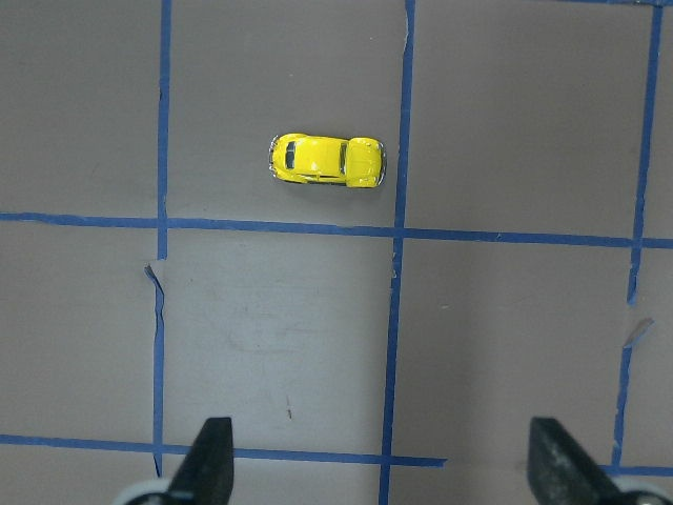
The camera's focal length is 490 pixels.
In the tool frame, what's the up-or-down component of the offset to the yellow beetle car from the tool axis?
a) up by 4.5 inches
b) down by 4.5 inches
a
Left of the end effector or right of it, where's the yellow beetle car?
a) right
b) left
b
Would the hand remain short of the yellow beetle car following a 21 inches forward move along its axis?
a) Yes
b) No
b
